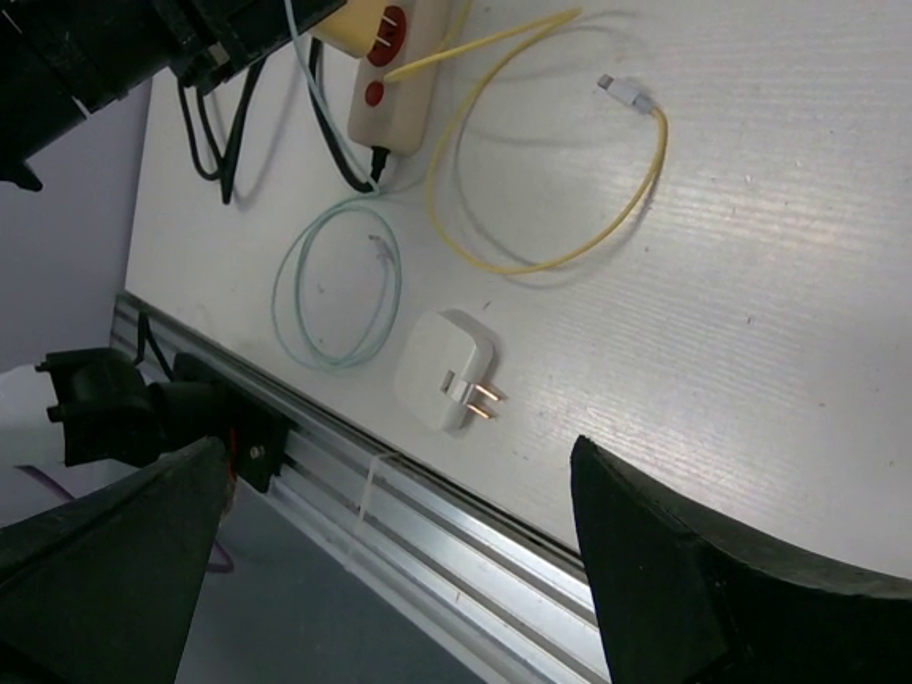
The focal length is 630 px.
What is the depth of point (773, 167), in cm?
26.4
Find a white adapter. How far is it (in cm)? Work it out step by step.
Pixel: (448, 353)
Edge pixels: (438, 313), (452, 428)
Apparent size = √((452 - 438)² + (428 - 313)²) = 116 px
True size ≈ 7.0 cm
Depth = focal length × true size / apparent size = 630 × 7.0 / 116 = 38.0 cm
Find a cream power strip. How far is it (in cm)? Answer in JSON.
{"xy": [389, 118], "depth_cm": 39.1}
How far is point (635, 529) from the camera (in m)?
0.103
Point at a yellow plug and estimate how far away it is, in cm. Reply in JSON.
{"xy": [349, 27], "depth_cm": 36.1}
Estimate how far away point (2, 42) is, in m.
0.275
